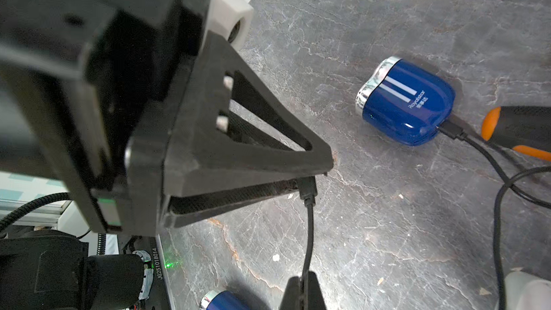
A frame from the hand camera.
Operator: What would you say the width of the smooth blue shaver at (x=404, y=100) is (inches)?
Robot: 2.5 inches or so.
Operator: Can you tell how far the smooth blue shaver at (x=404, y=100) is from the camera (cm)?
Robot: It's 17.4 centimeters away.
